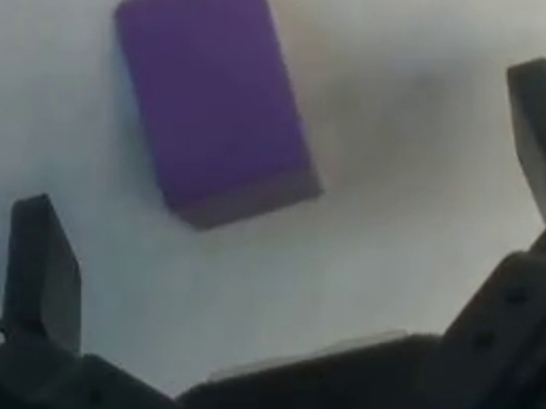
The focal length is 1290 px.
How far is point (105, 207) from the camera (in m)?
0.28
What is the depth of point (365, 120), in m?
0.27
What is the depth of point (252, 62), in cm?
24.1
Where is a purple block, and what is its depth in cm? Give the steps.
Position in the image: (199, 37)
Edge pixels: (141, 115), (287, 74)
Size in the image = sqrt((287 - 141)^2 + (115 - 74)^2) = 152 px
True size ≈ 2.8 cm
Distance from the camera = focal length * true size / size in the image = 1290 * 2.8 / 152 = 23.8 cm
